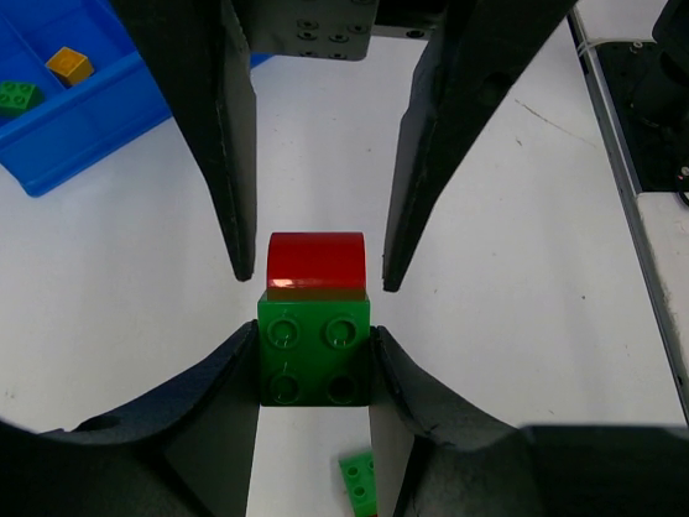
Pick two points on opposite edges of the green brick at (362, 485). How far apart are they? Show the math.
Real size ~ 4.0 cm
Edges: (355, 457), (371, 515)
Size in the image = sqrt((371 - 355)**2 + (515 - 457)**2) = 60 px
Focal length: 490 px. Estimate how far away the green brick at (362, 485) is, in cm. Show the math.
Distance = focal length * real size / size in the image = 490 * 4.0 / 60 = 32.7 cm
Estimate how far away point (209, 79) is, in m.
0.109
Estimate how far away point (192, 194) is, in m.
0.469
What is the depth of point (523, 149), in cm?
49.8
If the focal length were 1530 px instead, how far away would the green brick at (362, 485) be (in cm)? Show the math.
Distance = focal length * real size / size in the image = 1530 * 4.0 / 60 = 102.0 cm
